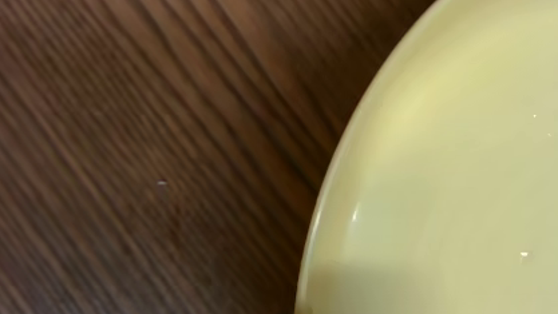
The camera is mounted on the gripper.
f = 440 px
Say the depth of pixel 256,135. Roughly is fine.

roughly 141 mm

In this picture, how far from the camera is pixel 225,44? Roughly is fine.

roughly 145 mm

What is the depth value of pixel 363,26? Roughly is fine.

roughly 148 mm

Depth to pixel 74,111, please. Roughly is fine.

roughly 140 mm

Has pixel 121,309 got more than 60 mm of space between it and the camera? Yes or no?

yes

